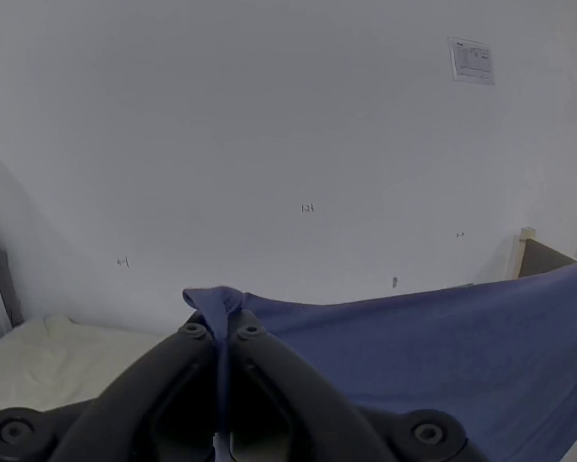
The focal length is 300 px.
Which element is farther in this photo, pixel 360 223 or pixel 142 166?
pixel 360 223

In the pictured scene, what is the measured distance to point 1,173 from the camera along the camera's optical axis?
2.546 ft

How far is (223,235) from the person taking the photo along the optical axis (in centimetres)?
93.8

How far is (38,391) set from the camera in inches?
21.98

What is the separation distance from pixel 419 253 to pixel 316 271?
0.39 metres

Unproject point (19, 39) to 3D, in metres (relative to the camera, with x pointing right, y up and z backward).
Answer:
(-1.011, 0.717, -0.619)

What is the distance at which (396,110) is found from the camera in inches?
34.68

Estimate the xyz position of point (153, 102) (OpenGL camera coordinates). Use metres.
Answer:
(-0.412, 0.398, -0.786)

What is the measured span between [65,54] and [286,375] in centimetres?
116.5

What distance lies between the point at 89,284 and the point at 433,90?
4.731 feet

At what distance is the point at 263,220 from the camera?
93.6 cm

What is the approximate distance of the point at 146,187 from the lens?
86.6 cm

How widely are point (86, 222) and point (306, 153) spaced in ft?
2.62

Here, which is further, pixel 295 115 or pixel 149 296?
pixel 149 296

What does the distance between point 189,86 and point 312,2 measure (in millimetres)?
490

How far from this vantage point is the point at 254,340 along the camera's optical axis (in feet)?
0.30

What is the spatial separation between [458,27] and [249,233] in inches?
42.45

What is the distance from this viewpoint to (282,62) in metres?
0.80

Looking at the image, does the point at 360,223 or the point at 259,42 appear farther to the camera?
the point at 360,223

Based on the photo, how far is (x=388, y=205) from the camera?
97.0 cm

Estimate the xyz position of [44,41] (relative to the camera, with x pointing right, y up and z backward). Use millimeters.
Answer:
(-865, 675, -647)
